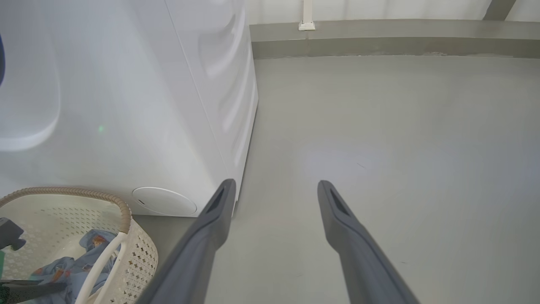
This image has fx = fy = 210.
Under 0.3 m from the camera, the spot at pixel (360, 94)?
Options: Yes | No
No
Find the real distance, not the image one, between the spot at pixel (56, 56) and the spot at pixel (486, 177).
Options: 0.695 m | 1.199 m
0.695 m
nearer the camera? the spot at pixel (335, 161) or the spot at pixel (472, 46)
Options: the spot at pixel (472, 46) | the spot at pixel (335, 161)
the spot at pixel (335, 161)
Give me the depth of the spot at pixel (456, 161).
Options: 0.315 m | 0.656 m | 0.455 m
0.455 m
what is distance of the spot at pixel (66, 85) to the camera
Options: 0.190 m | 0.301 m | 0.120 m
0.190 m
